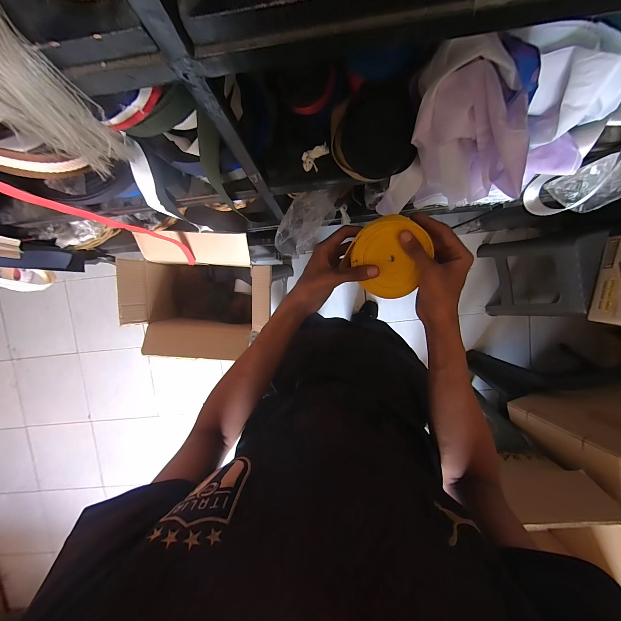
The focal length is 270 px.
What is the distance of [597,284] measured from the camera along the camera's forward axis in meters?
0.840

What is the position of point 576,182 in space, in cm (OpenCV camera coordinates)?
(59.2, -28.5, 59.1)

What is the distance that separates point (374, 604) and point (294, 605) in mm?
44

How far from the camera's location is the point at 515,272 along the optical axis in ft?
3.938

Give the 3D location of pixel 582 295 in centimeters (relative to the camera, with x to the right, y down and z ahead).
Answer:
(88.4, -5.0, 86.2)

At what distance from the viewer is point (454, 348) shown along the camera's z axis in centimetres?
33.3

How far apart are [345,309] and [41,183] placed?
1134 millimetres

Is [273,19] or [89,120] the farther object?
[89,120]

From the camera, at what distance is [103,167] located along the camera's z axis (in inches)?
9.88

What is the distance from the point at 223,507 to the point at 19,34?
0.339m

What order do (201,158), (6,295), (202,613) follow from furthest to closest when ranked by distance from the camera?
(6,295), (201,158), (202,613)

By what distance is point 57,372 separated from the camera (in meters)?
1.471

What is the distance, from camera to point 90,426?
1.496 meters

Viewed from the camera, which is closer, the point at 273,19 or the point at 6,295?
the point at 273,19

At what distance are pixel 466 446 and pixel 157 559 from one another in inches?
13.60

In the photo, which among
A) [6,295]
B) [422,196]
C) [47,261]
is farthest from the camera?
[6,295]

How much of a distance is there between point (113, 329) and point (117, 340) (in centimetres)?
6.4

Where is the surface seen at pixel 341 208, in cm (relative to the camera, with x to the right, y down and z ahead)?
(7.3, -24.3, 63.5)

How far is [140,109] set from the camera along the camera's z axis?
0.239 meters

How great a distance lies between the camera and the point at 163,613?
0.149 m

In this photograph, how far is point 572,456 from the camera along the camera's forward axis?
2.580 ft

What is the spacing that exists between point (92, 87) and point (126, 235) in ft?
2.072

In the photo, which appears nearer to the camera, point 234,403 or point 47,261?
point 234,403
